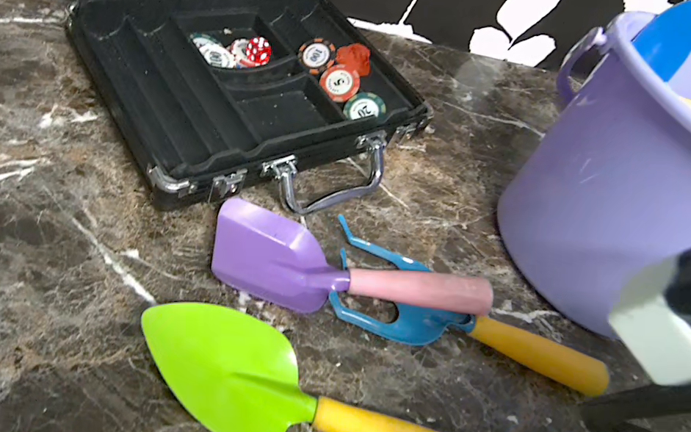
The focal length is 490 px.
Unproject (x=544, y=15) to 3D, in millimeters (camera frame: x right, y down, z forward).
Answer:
(272, -269, 743)

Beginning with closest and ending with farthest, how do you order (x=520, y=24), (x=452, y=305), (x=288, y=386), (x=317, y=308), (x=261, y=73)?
(x=288, y=386)
(x=317, y=308)
(x=452, y=305)
(x=261, y=73)
(x=520, y=24)

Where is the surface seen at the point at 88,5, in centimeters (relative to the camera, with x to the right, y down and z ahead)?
(-21.6, -16.6, 37.4)

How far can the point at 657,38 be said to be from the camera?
1.431ft

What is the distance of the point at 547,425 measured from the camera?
1.245ft

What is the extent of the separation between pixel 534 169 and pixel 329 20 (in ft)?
0.87

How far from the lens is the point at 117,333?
274 millimetres

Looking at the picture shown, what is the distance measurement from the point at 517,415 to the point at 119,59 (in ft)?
1.28

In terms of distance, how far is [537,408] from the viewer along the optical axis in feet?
1.26

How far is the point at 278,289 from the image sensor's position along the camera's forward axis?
334 millimetres

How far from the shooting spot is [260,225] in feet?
1.14

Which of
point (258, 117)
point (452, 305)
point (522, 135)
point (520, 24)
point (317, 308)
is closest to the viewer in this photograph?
point (317, 308)

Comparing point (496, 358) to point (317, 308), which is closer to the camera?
point (317, 308)

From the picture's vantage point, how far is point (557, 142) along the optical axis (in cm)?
42.6

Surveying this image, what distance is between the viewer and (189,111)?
375mm

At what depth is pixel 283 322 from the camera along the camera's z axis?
0.33 meters

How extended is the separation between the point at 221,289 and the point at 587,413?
0.700 ft

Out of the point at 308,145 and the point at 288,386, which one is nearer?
the point at 288,386

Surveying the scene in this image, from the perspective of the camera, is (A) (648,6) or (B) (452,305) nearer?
(B) (452,305)

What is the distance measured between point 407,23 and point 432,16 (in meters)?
0.03

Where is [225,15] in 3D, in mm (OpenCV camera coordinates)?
(-123, -190, 473)

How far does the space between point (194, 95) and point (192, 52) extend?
0.05m

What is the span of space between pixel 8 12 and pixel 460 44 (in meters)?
0.59
